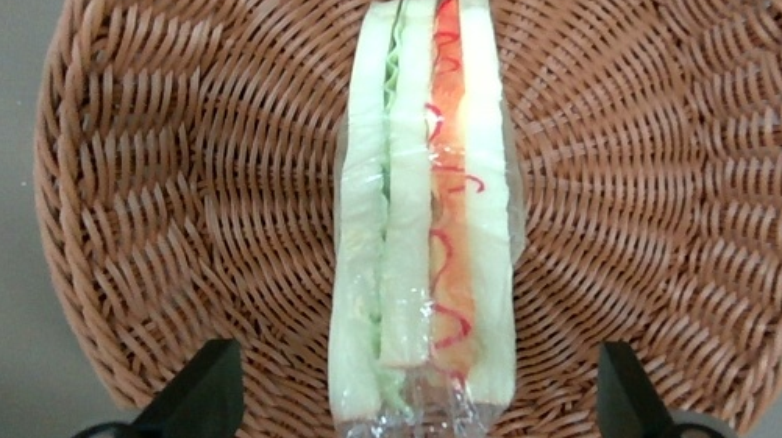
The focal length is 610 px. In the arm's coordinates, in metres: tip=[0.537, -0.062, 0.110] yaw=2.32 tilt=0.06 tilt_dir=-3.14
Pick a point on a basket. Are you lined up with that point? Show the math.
Basket: pixel (675, 72)
Going straight down, the gripper lands at: (424, 351)
Error right in the picture ≈ 0.103 m
Error up in the picture ≈ 0.076 m
Picture right, in the arm's axes = (cos(yaw), sin(yaw)) = (cos(2.32), sin(2.32)) = (-0.681, 0.732)
Picture up, in the arm's axes = (-sin(yaw), cos(yaw)) = (-0.732, -0.681)
Move = error right × picture right + error up × picture up = 0.103 × (-0.681, 0.732) + 0.076 × (-0.732, -0.681) = (-0.126, 0.024) m
Goal = tip + move = (0.537, -0.062) + (-0.126, 0.024) = (0.411, -0.038) m
Length of the move = √((-0.126)² + 0.024²) = 0.128 m
Lined up (within 0.02 m)? 0.128 ≥ 0.02, so no
